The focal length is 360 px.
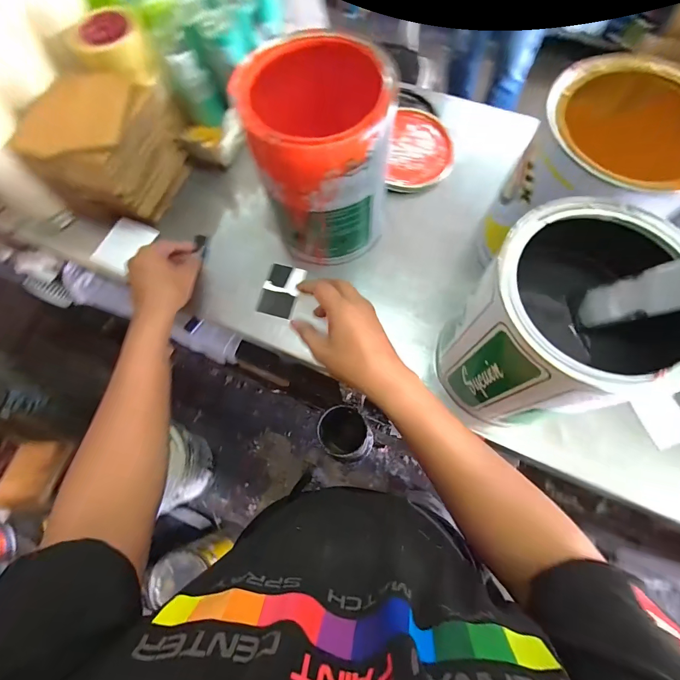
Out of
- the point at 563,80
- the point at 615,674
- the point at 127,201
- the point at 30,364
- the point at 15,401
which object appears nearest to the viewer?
the point at 615,674

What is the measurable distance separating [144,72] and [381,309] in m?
0.481

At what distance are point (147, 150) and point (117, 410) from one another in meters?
0.360

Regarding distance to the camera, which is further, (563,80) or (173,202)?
(173,202)

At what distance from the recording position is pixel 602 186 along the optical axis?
332 mm

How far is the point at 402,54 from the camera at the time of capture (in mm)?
1372

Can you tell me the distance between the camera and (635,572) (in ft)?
2.625

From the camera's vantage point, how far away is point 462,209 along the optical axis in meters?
0.520

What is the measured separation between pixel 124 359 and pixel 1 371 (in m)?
1.500

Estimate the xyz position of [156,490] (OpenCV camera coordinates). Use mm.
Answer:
(-196, 160, 378)

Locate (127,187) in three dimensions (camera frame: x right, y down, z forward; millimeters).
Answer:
(-285, -204, 476)

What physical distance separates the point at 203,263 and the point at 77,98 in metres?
0.253

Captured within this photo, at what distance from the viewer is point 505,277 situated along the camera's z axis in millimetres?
284

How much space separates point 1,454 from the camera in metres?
1.055

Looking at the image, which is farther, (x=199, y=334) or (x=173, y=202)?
(x=199, y=334)

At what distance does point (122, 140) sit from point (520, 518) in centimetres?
61.6

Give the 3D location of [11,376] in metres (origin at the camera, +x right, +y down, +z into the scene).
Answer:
(-1.327, 0.147, 1.435)

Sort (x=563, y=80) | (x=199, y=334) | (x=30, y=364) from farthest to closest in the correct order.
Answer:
(x=30, y=364) → (x=199, y=334) → (x=563, y=80)

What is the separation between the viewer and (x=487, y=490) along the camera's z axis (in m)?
0.320

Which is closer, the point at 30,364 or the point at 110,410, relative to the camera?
the point at 110,410

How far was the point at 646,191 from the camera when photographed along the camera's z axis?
31.8cm

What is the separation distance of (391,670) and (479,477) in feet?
0.577

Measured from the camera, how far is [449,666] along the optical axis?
0.187m
